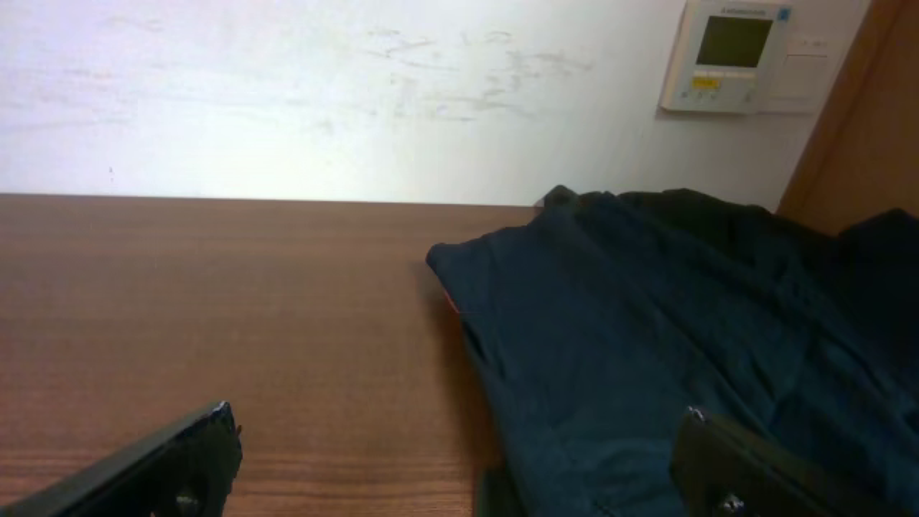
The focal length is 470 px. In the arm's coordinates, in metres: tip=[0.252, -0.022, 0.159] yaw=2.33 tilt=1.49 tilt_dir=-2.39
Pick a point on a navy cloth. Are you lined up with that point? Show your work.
Navy cloth: at (636, 318)
Spot straight below the gripper: below the image
Gap right in the image ~ 0.152 m
Gap up in the image ~ 0.234 m
Image right, in the arm's axes = (cos(yaw), sin(yaw)) = (cos(2.33), sin(2.33)) = (-0.688, 0.725)
Image up, in the arm's axes = (-sin(yaw), cos(yaw)) = (-0.725, -0.688)
Move = gap right * image right + gap up * image up = 0.152 * (-0.688, 0.725) + 0.234 * (-0.725, -0.688) = (-0.274, -0.051) m
Goal = tip + move = (0.252, -0.022) + (-0.274, -0.051) = (-0.022, -0.073) m
Distance to move = sqrt((-0.274)**2 + (-0.051)**2) = 0.279 m
Lined up (within 0.02 m)? 0.279 >= 0.02, so no
